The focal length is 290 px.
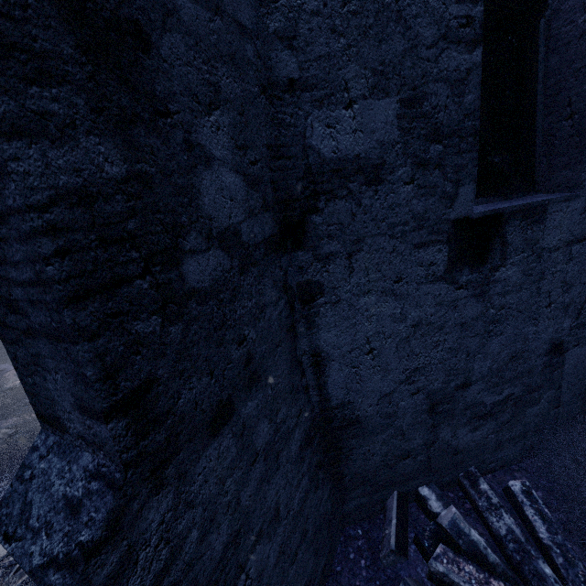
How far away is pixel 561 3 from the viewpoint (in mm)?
2240

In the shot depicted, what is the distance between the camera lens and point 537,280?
8.50 ft

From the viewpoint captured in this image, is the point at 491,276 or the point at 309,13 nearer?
the point at 309,13

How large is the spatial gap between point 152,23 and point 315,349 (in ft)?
6.55

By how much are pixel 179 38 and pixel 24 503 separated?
1879mm

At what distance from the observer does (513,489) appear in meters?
2.86

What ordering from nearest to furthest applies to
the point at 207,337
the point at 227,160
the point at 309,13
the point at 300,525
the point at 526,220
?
the point at 207,337 → the point at 227,160 → the point at 309,13 → the point at 300,525 → the point at 526,220

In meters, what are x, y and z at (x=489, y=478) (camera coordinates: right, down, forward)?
(2.10, 1.98, 3.13)

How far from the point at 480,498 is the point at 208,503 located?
2.83 metres

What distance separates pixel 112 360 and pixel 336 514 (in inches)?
109

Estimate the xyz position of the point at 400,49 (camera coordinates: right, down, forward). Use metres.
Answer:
(0.68, -1.53, 1.84)

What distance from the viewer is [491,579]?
2.09 m

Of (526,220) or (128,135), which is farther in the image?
(526,220)

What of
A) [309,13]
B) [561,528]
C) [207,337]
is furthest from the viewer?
[561,528]

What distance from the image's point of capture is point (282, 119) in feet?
5.91

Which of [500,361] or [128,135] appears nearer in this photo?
[128,135]

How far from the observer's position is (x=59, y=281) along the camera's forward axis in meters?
0.80

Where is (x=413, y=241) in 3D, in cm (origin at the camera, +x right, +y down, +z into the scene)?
(91, -39, 222)

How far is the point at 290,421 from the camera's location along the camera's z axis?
6.74 feet

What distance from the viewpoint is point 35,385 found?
1112mm

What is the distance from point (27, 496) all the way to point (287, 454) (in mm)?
1359

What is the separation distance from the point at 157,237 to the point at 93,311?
0.34 meters

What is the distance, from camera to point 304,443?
223 cm
